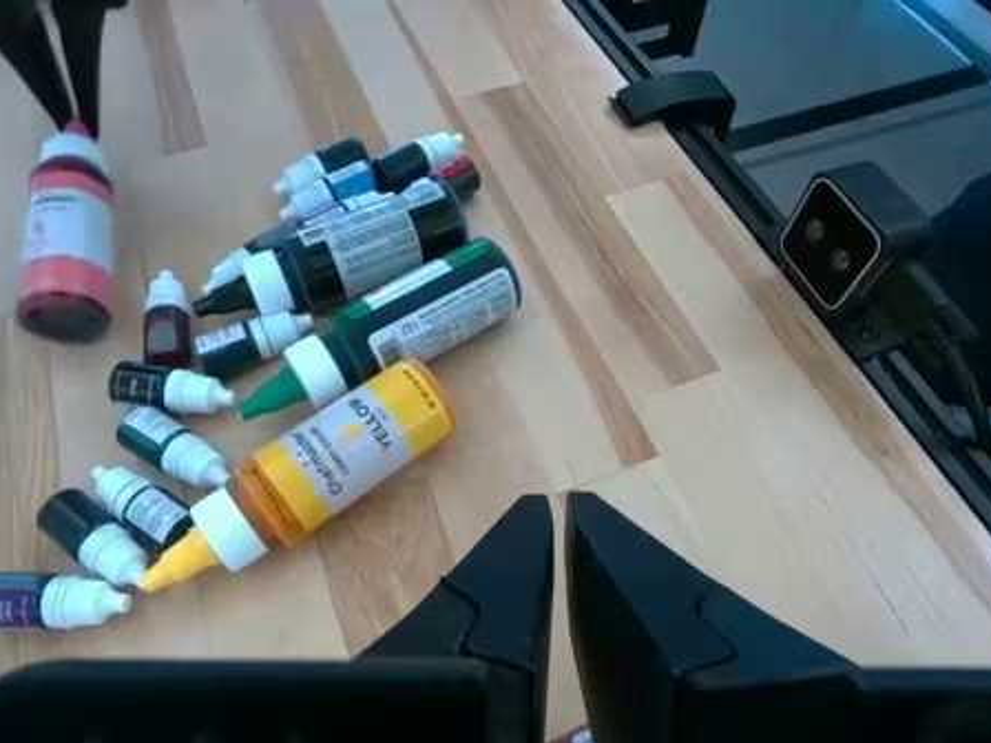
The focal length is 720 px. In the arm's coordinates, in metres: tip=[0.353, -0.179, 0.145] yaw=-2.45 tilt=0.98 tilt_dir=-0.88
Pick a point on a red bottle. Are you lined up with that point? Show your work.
Red bottle: pixel (169, 308)
Going straight down, the gripper lands at: (527, 734)
Offset right in the picture: about -0.149 m
Offset up in the picture: about 0.161 m
Picture right, in the arm's axes = (cos(yaw), sin(yaw)) = (cos(-2.45), sin(-2.45)) = (-0.770, -0.638)
Picture up, in the arm's axes = (-sin(yaw), cos(yaw)) = (0.638, -0.770)
Move = offset right * picture right + offset up * picture up = -0.149 * (-0.770, -0.638) + 0.161 * (0.638, -0.770) = (0.217, -0.029) m
Goal = tip + move = (0.353, -0.179) + (0.217, -0.029) = (0.570, -0.208) m
Distance to move = sqrt(0.217^2 + (-0.029)^2) = 0.219 m
Lined up (within 0.02 m)? 0.219 >= 0.02, so no
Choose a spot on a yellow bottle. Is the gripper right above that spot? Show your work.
Yellow bottle: pixel (381, 427)
Going straight down, the gripper lands at: (527, 734)
Offset right in the picture: about -0.050 m
Offset up in the picture: about 0.093 m
Picture right, in the arm's axes = (cos(yaw), sin(yaw)) = (cos(-2.45), sin(-2.45)) = (-0.770, -0.638)
Picture up, in the arm's axes = (-sin(yaw), cos(yaw)) = (0.638, -0.770)
Move = offset right * picture right + offset up * picture up = -0.050 * (-0.770, -0.638) + 0.093 * (0.638, -0.770) = (0.098, -0.040) m
Goal = tip + move = (0.353, -0.179) + (0.098, -0.040) = (0.451, -0.219) m
Distance to move = sqrt(0.098^2 + (-0.040)^2) = 0.106 m
Lined up (within 0.02 m)? 0.106 >= 0.02, so no
